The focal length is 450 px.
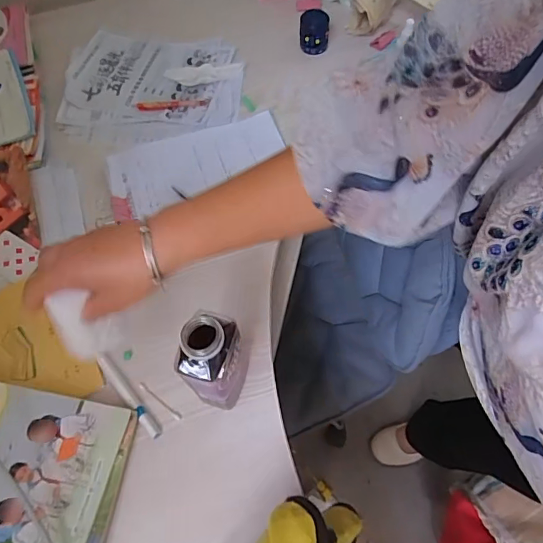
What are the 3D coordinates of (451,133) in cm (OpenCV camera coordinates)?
(13.0, -10.0, 31.0)

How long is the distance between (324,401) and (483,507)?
0.368 m

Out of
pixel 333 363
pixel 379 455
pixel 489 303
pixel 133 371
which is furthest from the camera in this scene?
pixel 379 455

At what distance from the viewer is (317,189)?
356 millimetres

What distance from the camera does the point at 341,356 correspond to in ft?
2.823

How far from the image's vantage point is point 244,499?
1.784 feet

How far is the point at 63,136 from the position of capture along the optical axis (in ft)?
2.530

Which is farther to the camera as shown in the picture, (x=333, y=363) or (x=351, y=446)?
(x=351, y=446)

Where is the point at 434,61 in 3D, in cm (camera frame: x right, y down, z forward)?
(11.9, -15.4, 31.0)

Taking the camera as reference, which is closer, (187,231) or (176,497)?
(187,231)

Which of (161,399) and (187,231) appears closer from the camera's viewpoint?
(187,231)

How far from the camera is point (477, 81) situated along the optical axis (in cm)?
27.9

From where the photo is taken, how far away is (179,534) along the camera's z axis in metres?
0.532

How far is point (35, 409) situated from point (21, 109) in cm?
52.4

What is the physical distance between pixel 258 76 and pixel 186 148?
21.9cm

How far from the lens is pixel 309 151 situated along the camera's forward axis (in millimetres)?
356

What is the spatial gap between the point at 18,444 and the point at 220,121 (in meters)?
0.551

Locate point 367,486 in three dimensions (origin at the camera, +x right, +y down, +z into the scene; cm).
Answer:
(25.1, 55.2, 121.5)

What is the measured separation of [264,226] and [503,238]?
181 mm

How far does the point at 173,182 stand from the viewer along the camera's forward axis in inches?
28.53

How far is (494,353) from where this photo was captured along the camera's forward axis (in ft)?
1.303

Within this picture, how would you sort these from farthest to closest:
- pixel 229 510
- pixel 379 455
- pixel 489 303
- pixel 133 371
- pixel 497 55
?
1. pixel 379 455
2. pixel 133 371
3. pixel 229 510
4. pixel 489 303
5. pixel 497 55

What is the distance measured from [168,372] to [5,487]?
205 mm
